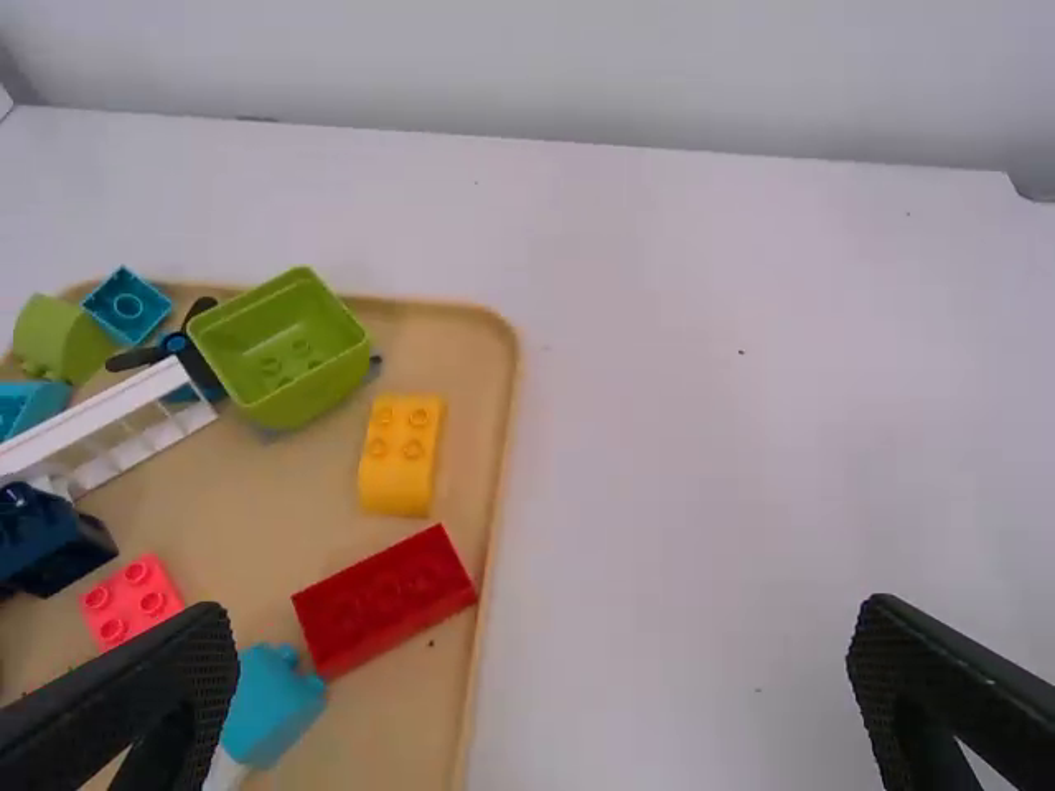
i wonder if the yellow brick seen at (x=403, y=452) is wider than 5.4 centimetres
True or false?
False
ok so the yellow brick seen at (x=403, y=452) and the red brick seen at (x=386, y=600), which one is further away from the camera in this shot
The yellow brick
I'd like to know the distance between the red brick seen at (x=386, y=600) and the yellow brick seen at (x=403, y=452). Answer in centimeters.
About 6.7 centimetres
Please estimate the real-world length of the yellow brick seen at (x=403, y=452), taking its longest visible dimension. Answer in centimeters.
About 5.7 centimetres
